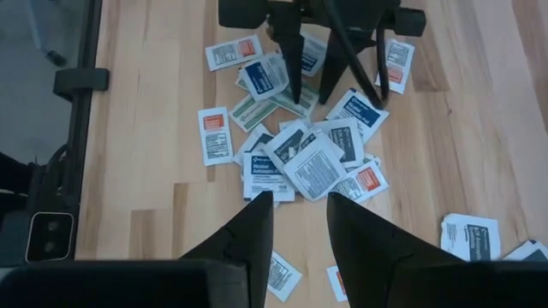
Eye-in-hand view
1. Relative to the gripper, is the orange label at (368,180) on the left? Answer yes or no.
no
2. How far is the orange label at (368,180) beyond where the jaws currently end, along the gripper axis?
I'd say 16 centimeters.
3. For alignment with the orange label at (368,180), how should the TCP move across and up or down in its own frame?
You'd move 8 centimeters to the right and 7 centimeters down.
